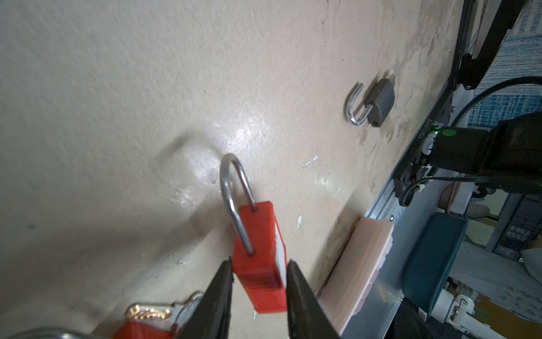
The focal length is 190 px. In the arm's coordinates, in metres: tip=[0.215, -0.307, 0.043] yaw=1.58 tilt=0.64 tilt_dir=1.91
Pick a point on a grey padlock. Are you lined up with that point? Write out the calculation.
Grey padlock: at (381, 101)
Going straight down, the gripper lands at: (258, 273)
Gap right in the picture ≈ 0.151 m
Gap up in the picture ≈ 0.080 m
Picture right, in the arm's axes = (cos(yaw), sin(yaw)) = (cos(1.58), sin(1.58)) = (-0.009, 1.000)
Picture up, in the arm's axes = (-sin(yaw), cos(yaw)) = (-1.000, -0.009)
Move = gap right × picture right + gap up × picture up = 0.151 × (-0.009, 1.000) + 0.080 × (-1.000, -0.009) = (-0.081, 0.150) m
Target = tip + move = (0.215, -0.307) + (-0.081, 0.150) = (0.134, -0.157) m
Distance to move = √((-0.081)² + 0.150²) = 0.170 m
Lined up (within 0.02 m)? 0.170 ≥ 0.02, so no
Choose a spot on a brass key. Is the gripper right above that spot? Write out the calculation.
Brass key: at (150, 312)
Going straight down, the gripper lands at: (258, 273)
Gap right in the picture ≈ -0.046 m
Gap up in the picture ≈ -0.024 m
Picture right, in the arm's axes = (cos(yaw), sin(yaw)) = (cos(1.58), sin(1.58)) = (-0.009, 1.000)
Picture up, in the arm's axes = (-sin(yaw), cos(yaw)) = (-1.000, -0.009)
Move = gap right × picture right + gap up × picture up = -0.046 × (-0.009, 1.000) + (-0.024) × (-1.000, -0.009) = (0.024, -0.046) m
Target = tip + move = (0.215, -0.307) + (0.024, -0.046) = (0.239, -0.353) m
Distance to move = √(0.024² + (-0.046)²) = 0.052 m
Lined up (within 0.02 m)? 0.052 ≥ 0.02, so no
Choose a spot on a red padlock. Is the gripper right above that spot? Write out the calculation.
Red padlock: at (257, 240)
Going straight down, the gripper lands at: (258, 273)
Gap right in the picture ≈ 0.003 m
Gap up in the picture ≈ 0.014 m
Picture right, in the arm's axes = (cos(yaw), sin(yaw)) = (cos(1.58), sin(1.58)) = (-0.009, 1.000)
Picture up, in the arm's axes = (-sin(yaw), cos(yaw)) = (-1.000, -0.009)
Move = gap right × picture right + gap up × picture up = 0.003 × (-0.009, 1.000) + 0.014 × (-1.000, -0.009) = (-0.014, 0.003) m
Target = tip + move = (0.215, -0.307) + (-0.014, 0.003) = (0.201, -0.304) m
Distance to move = √((-0.014)² + 0.003²) = 0.014 m
Lined up (within 0.02 m)? 0.014 < 0.02, so yes
